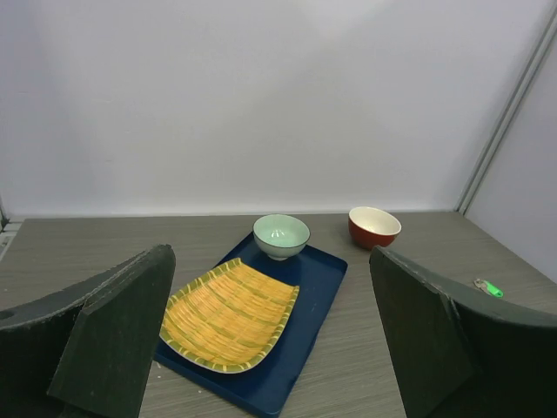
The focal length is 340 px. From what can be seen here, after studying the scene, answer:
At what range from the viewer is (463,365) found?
7.7 cm

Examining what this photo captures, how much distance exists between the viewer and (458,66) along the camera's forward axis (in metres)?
0.80

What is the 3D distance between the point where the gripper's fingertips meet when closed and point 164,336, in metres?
0.35

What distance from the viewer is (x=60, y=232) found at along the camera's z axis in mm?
632

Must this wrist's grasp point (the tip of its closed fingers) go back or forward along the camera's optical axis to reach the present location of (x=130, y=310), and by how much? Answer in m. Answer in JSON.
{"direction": "back", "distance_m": 0.044}

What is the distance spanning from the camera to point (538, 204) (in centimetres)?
84.2

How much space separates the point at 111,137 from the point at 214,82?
0.23 meters

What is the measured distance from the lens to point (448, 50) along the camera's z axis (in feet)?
2.54

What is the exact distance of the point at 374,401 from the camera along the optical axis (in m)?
0.45

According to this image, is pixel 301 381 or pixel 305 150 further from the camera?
pixel 305 150

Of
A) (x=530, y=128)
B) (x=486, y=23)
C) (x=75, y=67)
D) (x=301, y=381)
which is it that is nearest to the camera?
(x=301, y=381)

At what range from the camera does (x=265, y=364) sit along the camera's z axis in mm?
465

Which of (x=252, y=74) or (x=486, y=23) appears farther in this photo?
(x=486, y=23)

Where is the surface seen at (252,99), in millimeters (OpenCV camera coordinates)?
(-54, -228, 700)

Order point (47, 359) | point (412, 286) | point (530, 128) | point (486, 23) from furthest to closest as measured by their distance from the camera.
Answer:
1. point (530, 128)
2. point (486, 23)
3. point (412, 286)
4. point (47, 359)

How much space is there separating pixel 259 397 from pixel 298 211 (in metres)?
0.51

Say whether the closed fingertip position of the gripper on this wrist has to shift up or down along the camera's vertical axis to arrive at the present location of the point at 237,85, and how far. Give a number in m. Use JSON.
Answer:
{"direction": "up", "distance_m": 0.266}

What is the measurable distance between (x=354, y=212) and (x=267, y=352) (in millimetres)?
423

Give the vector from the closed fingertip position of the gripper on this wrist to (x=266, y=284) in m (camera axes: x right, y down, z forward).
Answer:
(-0.018, 0.105, 0.423)

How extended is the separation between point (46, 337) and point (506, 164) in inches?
43.06

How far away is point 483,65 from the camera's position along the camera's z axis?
2.694 feet

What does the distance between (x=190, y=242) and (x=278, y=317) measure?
0.26m

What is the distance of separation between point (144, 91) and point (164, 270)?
23.21 inches

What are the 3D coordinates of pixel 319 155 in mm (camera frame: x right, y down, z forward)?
(96, -132, 815)

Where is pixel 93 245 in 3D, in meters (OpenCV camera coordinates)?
(-0.339, 0.063, 0.619)

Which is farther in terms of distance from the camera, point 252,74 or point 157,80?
point 252,74

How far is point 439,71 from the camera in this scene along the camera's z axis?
2.608 ft
